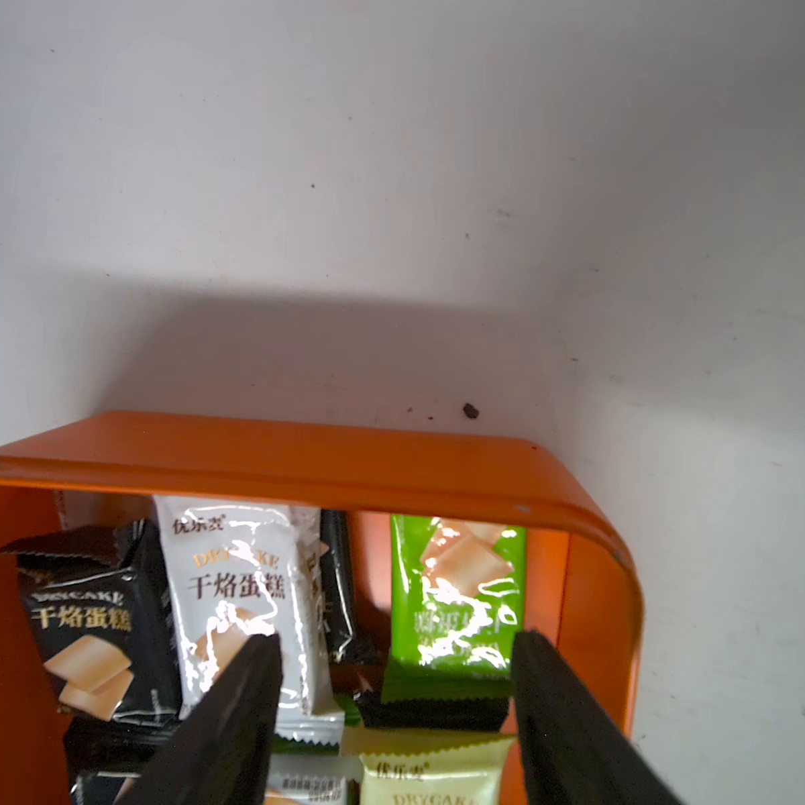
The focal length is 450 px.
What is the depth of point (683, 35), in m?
0.13
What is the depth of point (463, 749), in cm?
14.1
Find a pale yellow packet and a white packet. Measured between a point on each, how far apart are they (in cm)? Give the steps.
Pale yellow packet: at (419, 764), depth ≈ 14.2 cm
White packet: at (240, 551), depth ≈ 13.3 cm
Offset across the image ≈ 8.4 cm
Depth offset = 14.2 - 13.3 = 0.9 cm
Distance = sqrt(offset across the image^2 + depth offset^2) = sqrt(8.4^2 + 0.9^2) = 8.4 cm
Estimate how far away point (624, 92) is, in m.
0.13
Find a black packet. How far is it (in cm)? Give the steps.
Position in the image: (92, 571)
Edge pixels: (74, 528), (111, 720)
Span in pixels = sqrt((111 - 74)^2 + (720 - 528)^2) = 196 px
True span ≈ 6.1 cm
Distance from the camera = focal length * true span / span in pixels = 450 * 6.1 / 196 = 14.0 cm
